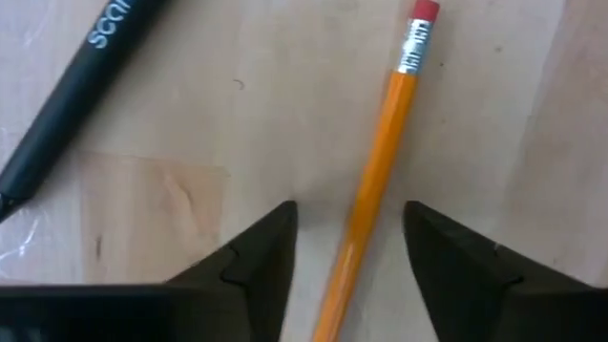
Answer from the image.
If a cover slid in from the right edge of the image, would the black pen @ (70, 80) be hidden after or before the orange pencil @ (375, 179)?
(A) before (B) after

B

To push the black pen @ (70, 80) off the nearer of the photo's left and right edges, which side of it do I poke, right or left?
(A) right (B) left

A

